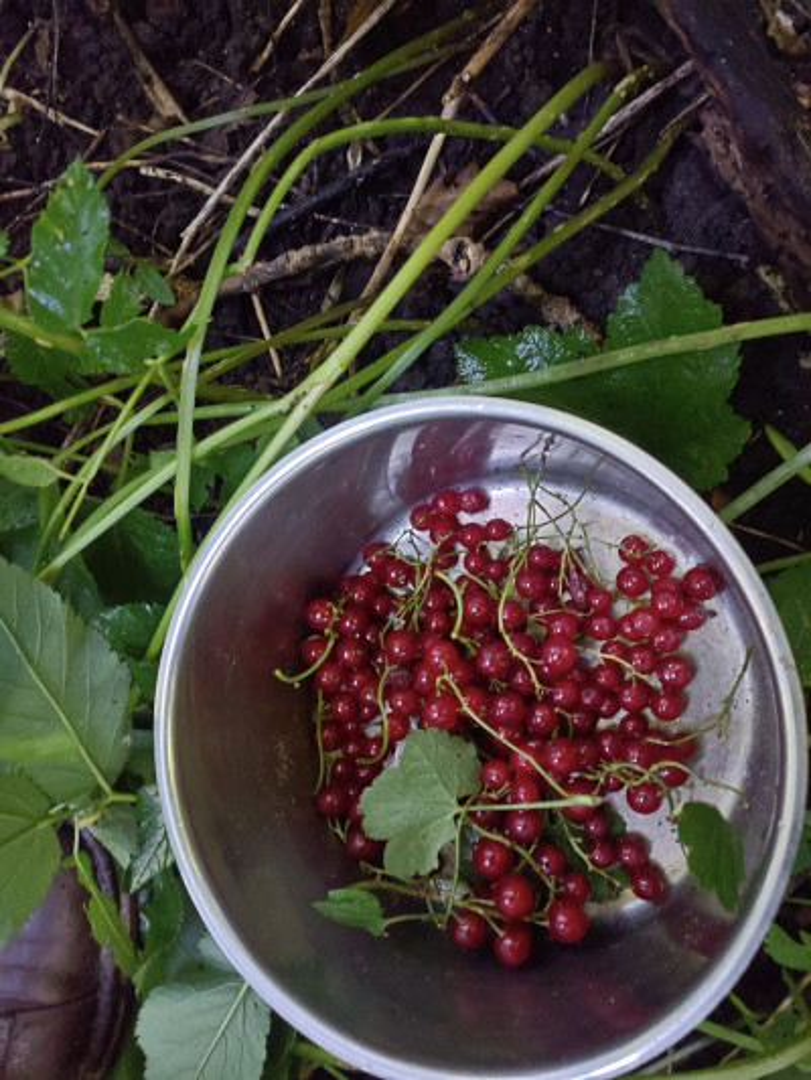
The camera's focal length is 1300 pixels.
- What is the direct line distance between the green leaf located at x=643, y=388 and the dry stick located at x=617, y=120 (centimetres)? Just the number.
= 8.7
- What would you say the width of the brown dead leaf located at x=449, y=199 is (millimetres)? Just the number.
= 17
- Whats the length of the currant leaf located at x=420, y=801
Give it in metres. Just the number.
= 0.037
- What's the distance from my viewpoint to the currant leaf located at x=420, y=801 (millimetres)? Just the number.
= 325
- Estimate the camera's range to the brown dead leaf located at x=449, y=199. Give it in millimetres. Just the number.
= 389
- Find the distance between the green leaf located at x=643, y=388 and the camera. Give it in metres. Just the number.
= 0.344
